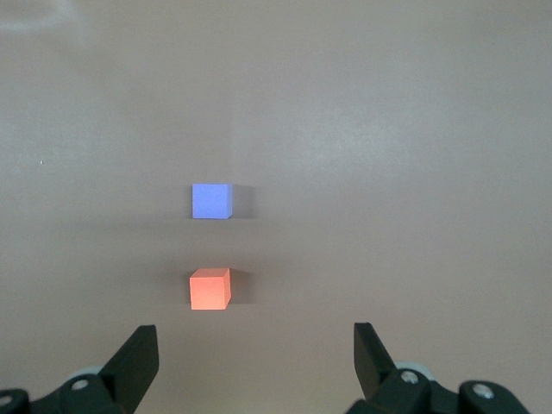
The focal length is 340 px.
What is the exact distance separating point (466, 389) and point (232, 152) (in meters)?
0.579

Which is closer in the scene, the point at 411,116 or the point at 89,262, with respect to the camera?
the point at 411,116

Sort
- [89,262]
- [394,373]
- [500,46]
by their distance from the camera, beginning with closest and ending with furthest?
[394,373] < [500,46] < [89,262]

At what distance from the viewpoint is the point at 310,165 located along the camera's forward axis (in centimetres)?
63.0

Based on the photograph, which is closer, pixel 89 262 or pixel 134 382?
pixel 134 382

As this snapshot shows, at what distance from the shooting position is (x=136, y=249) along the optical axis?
664mm

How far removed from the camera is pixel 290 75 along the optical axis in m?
0.613

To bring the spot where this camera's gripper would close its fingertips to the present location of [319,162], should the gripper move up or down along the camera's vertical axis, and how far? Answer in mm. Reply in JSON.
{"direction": "up", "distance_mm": 146}

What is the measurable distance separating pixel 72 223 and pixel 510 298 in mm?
876

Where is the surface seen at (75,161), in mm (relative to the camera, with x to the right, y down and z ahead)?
(-398, -92, 649)

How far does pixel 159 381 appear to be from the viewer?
2.269 ft

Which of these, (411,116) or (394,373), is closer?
(394,373)

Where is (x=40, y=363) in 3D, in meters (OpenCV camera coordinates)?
(-0.501, 0.328, 0.699)

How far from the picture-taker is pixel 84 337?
689 mm

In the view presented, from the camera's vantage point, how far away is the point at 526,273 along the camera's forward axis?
63.5cm

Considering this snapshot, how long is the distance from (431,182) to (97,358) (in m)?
0.761

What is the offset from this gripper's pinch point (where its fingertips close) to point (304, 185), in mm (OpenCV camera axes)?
(61, -102, 471)

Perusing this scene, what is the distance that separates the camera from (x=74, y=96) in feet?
2.083

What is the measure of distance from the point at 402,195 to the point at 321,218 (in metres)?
0.159

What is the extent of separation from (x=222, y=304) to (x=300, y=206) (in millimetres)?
232

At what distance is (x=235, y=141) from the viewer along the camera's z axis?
2.071 ft

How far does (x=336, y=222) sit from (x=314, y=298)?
15.9 cm

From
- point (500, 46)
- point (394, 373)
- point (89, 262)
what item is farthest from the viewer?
point (89, 262)

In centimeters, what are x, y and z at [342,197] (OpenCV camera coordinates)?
(12.3, -2.1, 63.4)

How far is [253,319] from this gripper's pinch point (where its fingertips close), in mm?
533

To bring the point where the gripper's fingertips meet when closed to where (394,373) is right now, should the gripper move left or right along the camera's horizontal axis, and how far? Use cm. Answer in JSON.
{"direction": "right", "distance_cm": 4.8}

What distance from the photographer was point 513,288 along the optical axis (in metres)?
0.639
